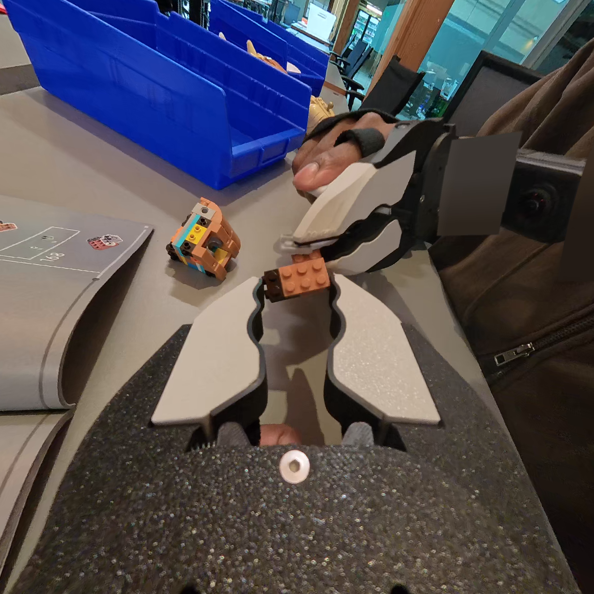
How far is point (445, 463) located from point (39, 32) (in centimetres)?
48.3

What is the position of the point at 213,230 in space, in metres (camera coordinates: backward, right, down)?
(-0.197, -0.066, -0.053)

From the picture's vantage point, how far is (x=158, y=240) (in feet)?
0.737

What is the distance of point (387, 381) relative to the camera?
0.234 ft

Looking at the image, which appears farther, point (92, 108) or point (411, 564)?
point (92, 108)

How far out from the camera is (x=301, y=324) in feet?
0.718

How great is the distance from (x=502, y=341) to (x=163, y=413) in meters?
0.300

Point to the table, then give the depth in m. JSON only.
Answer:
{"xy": [80, 167], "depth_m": 0.251}

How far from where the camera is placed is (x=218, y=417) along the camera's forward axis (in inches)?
2.52

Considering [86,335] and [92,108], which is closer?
[86,335]

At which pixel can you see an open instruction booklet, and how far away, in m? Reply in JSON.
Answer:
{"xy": [48, 289], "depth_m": 0.130}

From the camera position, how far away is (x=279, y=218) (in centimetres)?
31.2

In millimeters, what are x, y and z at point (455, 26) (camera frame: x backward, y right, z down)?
(-3536, 2254, -3834)

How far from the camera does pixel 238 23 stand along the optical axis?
25.43 inches

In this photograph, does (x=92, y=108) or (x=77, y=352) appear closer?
(x=77, y=352)

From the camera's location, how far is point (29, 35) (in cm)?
27.0

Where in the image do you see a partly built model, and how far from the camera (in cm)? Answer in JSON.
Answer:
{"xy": [204, 244], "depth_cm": 19.7}

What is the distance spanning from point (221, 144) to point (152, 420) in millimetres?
272

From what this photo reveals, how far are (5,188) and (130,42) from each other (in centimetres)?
16.9

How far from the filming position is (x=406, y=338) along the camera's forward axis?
0.283 feet
